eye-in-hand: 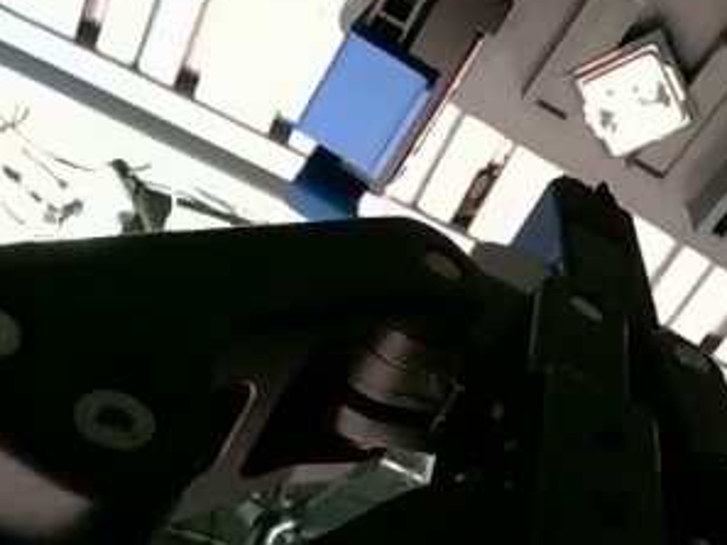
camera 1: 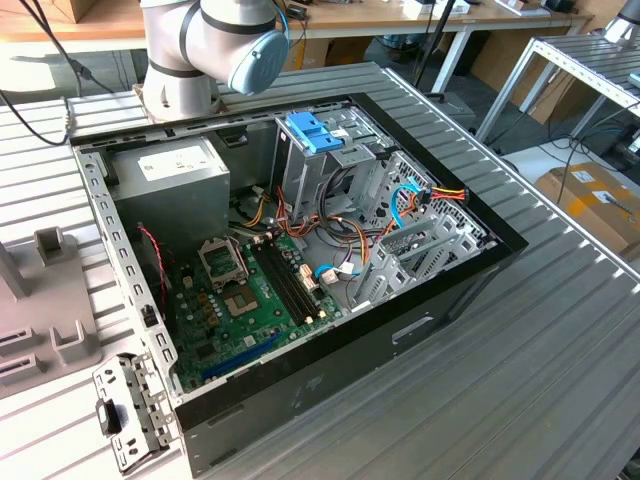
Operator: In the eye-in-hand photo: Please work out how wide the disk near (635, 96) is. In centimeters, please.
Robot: roughly 4 cm
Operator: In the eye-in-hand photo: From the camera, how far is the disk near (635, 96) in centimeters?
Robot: roughly 34 cm
